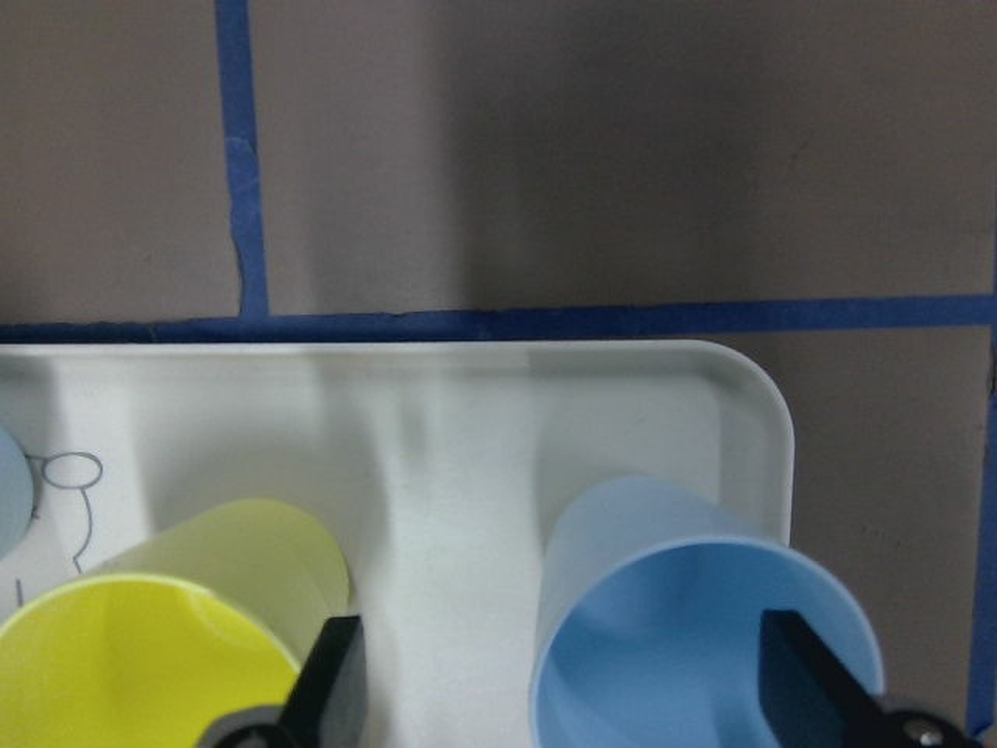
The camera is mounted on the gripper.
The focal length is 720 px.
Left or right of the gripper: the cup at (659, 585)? right
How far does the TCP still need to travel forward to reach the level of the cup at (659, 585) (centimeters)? approx. 7.4 centimeters
